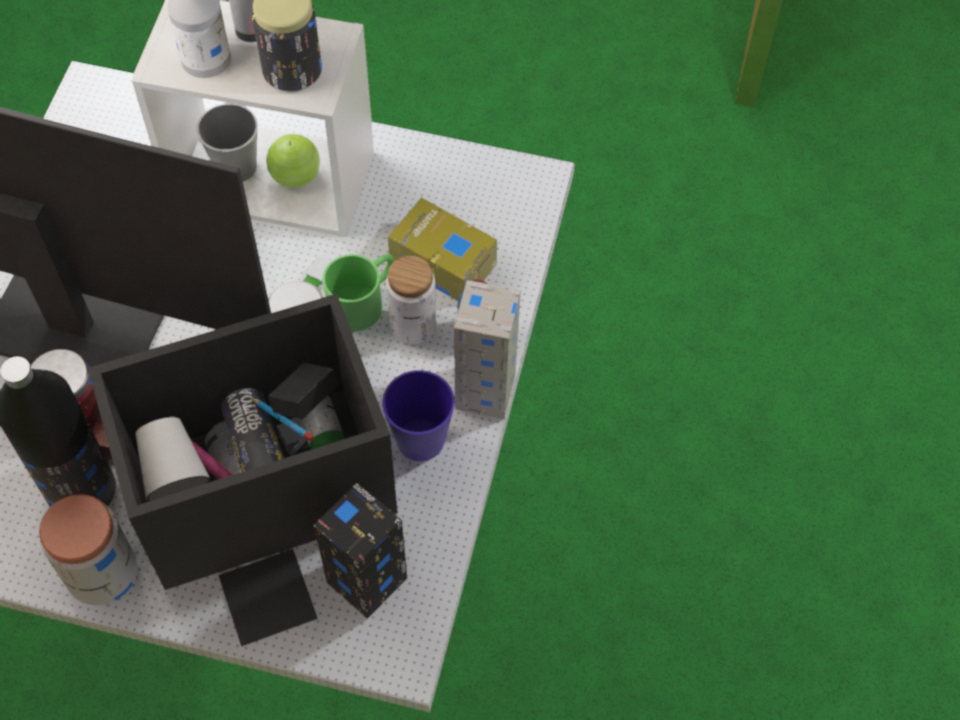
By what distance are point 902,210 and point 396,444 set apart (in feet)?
5.48

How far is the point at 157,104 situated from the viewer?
190.6 centimetres

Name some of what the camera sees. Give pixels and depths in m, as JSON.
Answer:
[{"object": "jar", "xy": [88, 549], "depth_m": 1.648}]

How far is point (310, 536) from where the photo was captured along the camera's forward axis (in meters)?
1.79

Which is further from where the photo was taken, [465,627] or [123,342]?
[465,627]

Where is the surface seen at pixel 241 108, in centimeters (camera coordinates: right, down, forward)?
(-33.1, -35.0, 202.3)

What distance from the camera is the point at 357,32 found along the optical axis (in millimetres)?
1871

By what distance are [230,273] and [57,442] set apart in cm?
27.9

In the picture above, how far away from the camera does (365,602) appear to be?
5.613 feet

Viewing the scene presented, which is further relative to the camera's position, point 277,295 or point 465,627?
point 465,627

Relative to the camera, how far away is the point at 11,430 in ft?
5.30

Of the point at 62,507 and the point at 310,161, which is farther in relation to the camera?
the point at 310,161

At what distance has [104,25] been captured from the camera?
11.049 feet

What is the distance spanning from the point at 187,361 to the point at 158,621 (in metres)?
0.32

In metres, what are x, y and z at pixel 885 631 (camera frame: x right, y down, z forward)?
(0.742, 0.497, 2.664)

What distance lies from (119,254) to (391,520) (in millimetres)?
479

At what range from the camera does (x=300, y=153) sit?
2.01 meters

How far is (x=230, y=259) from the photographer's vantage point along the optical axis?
1.70 meters
